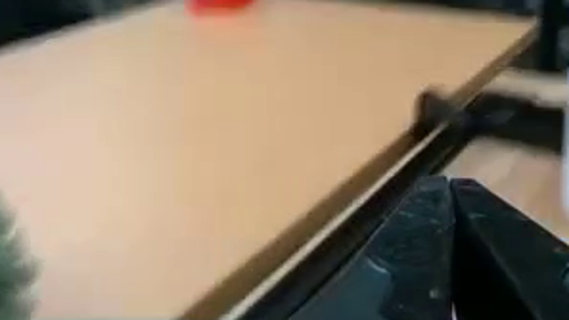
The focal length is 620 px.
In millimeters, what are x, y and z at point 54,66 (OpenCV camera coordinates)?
(-337, -143, 969)

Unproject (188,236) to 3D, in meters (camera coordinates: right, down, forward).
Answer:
(-0.074, 0.060, 0.525)

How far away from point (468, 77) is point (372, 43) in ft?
0.656

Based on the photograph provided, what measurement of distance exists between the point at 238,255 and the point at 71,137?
32.3 centimetres

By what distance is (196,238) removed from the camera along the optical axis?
1.718 feet

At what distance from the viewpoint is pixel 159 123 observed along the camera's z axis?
2.411 feet

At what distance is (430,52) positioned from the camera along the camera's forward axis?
2.812 ft

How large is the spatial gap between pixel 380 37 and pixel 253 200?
1.560 feet

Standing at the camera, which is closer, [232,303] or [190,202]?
[232,303]

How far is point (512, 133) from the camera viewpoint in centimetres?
57.9

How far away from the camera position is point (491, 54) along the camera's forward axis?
82.4 centimetres

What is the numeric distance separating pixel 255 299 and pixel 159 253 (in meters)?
0.122

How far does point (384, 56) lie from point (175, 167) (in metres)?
0.365

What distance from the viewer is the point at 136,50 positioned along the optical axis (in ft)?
3.289

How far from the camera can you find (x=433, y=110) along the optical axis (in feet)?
2.025

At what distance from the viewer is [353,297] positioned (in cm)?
6.5

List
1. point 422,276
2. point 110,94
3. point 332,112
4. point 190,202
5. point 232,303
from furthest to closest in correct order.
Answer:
1. point 110,94
2. point 332,112
3. point 190,202
4. point 232,303
5. point 422,276

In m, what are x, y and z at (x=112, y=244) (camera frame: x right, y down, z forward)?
(-0.135, 0.066, 0.531)

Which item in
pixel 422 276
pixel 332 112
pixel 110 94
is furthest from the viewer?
pixel 110 94

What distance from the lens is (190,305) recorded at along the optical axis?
0.451m

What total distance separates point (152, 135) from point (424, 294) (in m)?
0.665

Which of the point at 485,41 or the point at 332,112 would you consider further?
the point at 485,41

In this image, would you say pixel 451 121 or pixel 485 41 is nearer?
pixel 451 121
